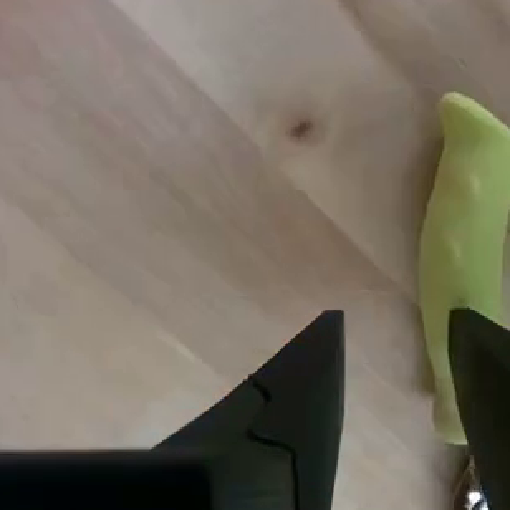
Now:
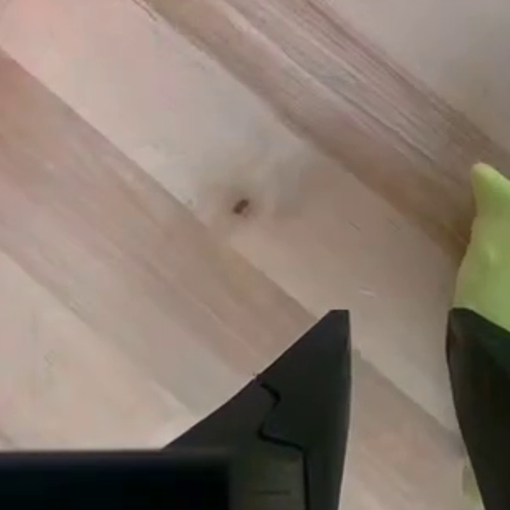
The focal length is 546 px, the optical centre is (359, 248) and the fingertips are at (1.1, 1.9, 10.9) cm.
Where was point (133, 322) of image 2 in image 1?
[144, 259]
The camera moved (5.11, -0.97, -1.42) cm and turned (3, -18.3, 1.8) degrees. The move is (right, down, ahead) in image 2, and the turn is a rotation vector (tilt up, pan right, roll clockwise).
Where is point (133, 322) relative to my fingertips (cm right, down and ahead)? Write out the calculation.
In image 1: (144, 259)
Lens distortion: small
Without the rotation = (144, 259) rotated by (-3, 18.3, -1.8) degrees = (329, 290)
Parallax in x = 329 − 133 = 196 px
Pixels from centre = 329 − 359 = -30 px
Depth = (focal length × move right − pixels from centre × move ahead) / parallax = (546 × 5.11 − (-30) × (-1.42)) / 196 = (2790.06 − 42.6) / 196 = 2747.46 / 196 = 14.0 cm
Right of the camera = (x − centre x) × depth / focal length = (133 − 359) × 14.0 / 546 = -5.8 cm
Down from the camera = (y − centre y) × depth / focal length = (322 − 248) × 14.0 / 546 = 1.9 cm
Offset = (right, down, depth) − fingertips = (-5.8, 1.9, 14.0) − (1.1, 1.9, 10.9) = (-6.9, 0.0, 3.1) cm
If I closed now, would that point be between the fingertips? no
